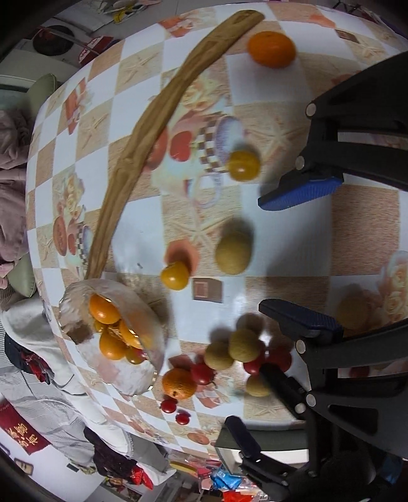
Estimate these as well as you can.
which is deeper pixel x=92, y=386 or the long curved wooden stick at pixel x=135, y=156 pixel x=92, y=386
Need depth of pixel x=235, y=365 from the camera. 6.3 inches
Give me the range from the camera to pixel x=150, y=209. 5.9 inches
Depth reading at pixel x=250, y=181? 4.9 inches
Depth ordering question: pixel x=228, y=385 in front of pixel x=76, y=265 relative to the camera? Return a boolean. true
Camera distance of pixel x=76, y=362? 10.1 inches
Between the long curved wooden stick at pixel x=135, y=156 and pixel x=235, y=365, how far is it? 8.1 inches
